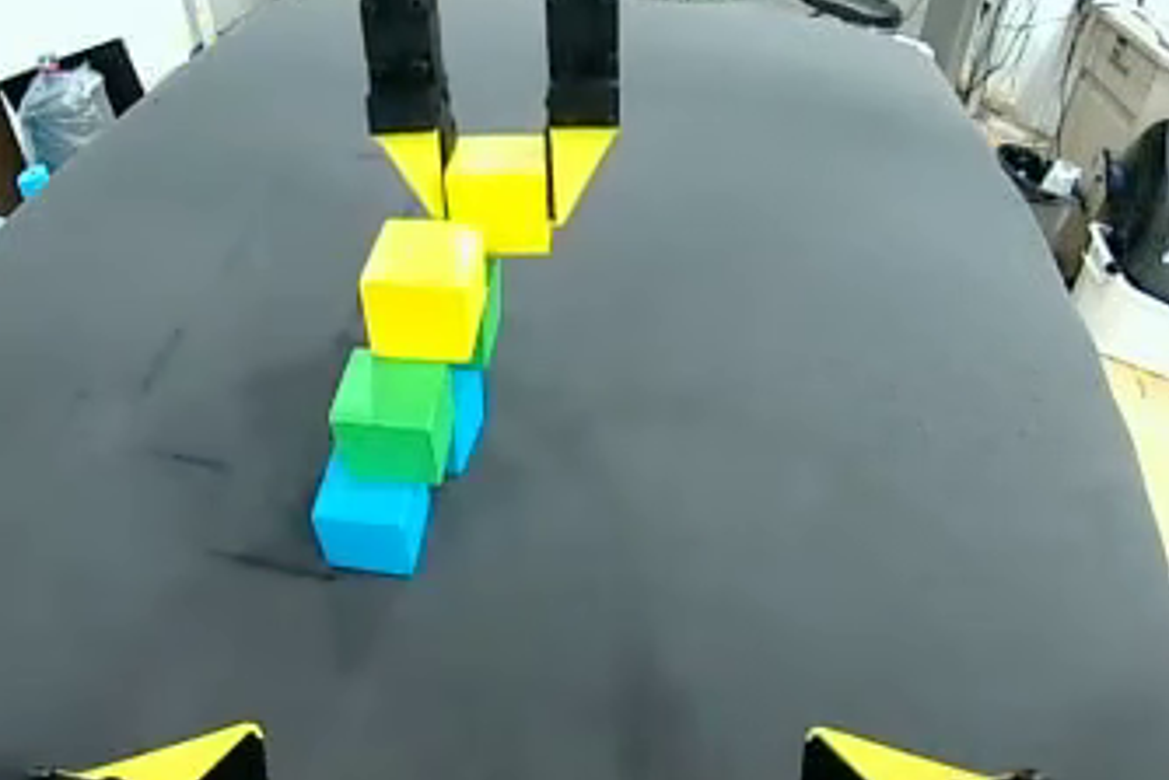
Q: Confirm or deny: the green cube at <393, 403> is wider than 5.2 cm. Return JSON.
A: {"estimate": false}
